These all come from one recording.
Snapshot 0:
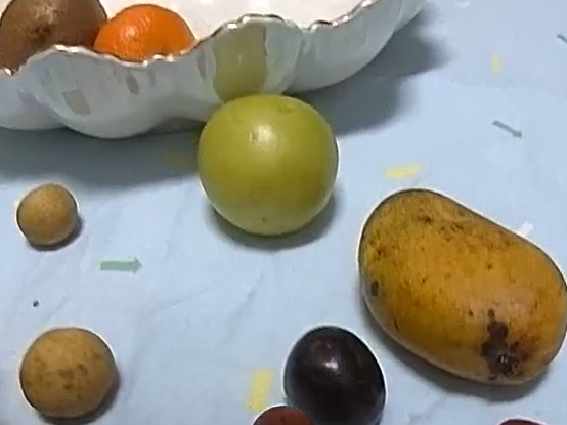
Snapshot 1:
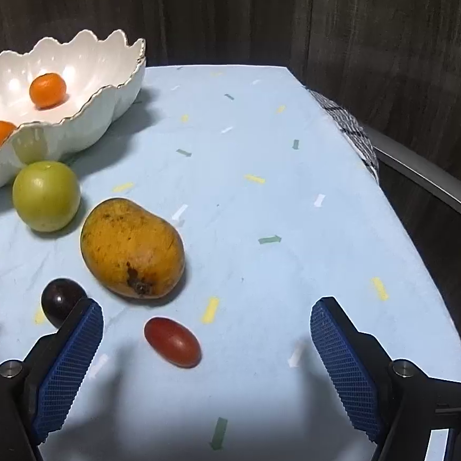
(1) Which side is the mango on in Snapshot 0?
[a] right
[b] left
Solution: [a] right
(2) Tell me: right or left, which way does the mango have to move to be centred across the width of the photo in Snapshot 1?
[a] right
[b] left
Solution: [a] right
